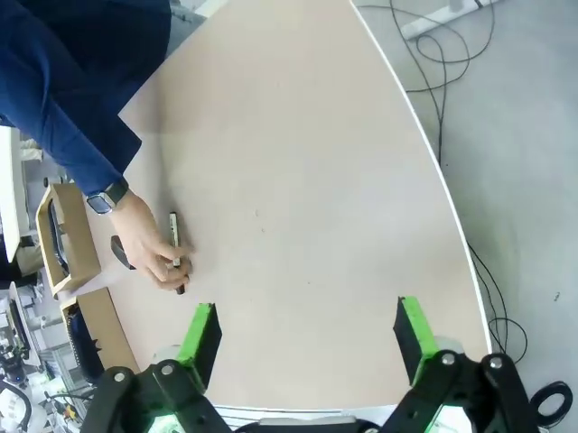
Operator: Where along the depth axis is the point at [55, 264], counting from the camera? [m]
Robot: 0.737 metres.
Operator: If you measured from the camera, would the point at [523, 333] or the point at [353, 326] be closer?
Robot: The point at [353, 326].
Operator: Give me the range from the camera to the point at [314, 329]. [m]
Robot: 0.392 metres.
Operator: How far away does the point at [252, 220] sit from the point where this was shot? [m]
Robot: 0.421 metres.
